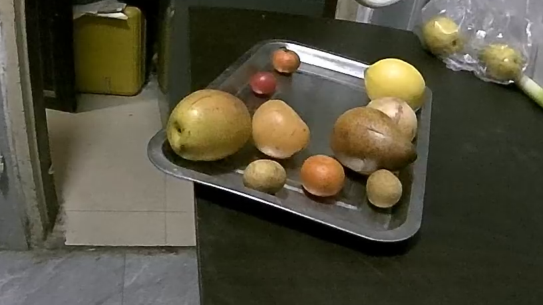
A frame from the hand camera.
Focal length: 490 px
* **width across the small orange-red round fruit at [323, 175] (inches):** 1.3
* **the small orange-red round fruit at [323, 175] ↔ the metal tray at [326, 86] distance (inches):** 8.0
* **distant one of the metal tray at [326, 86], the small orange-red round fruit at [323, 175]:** metal tray
